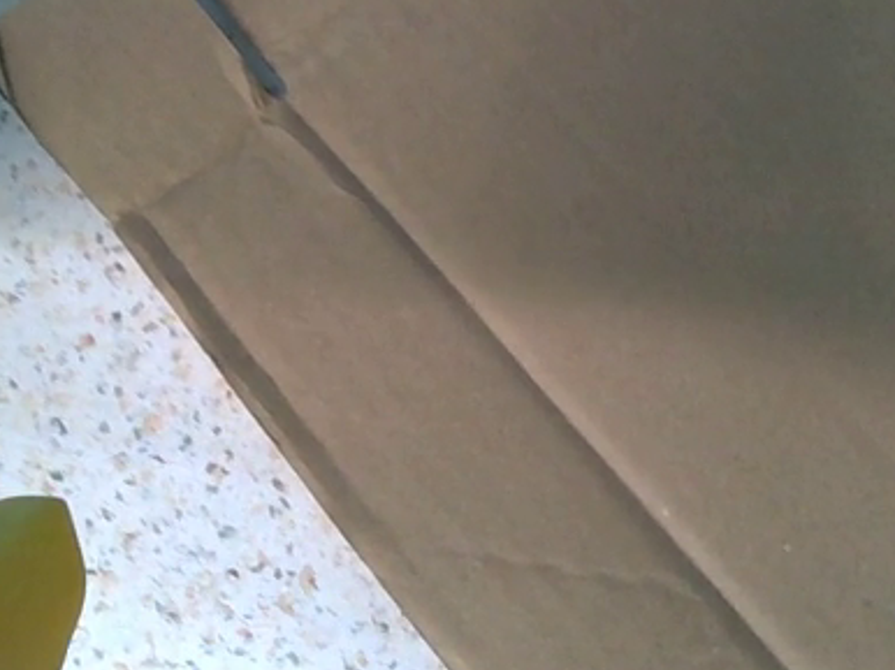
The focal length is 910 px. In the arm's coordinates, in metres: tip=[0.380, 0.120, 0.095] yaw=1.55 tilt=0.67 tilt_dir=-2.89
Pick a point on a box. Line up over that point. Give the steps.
Box: at (689, 177)
Where the gripper would land: (580, 463)
Offset right in the image ~ 0.023 m
Offset up in the image ~ 0.053 m
Image right, in the arm's axes = (cos(yaw), sin(yaw)) = (cos(1.55), sin(1.55)) = (0.021, 1.000)
Image up, in the arm's axes = (-sin(yaw), cos(yaw)) = (-1.000, 0.021)
Move = offset right * image right + offset up * image up = 0.023 * (0.021, 1.000) + 0.053 * (-1.000, 0.021) = (-0.053, 0.024) m
New position = tip + move = (0.380, 0.120) + (-0.053, 0.024) = (0.327, 0.144) m
Length of the move = sqrt((-0.053)**2 + 0.024**2) = 0.058 m
Lined up to begin with (within 0.02 m)? 0.058 >= 0.02, so no
